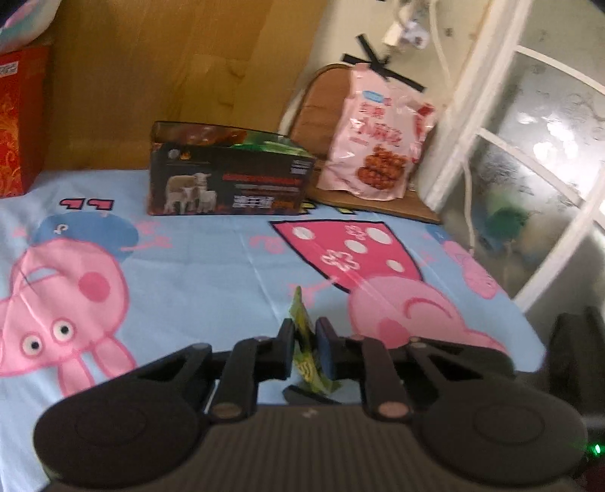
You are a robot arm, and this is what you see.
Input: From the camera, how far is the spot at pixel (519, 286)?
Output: about 51.5 cm
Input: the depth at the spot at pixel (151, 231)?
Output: about 25.9 cm
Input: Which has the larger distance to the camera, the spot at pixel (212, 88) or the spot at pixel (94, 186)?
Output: the spot at pixel (212, 88)
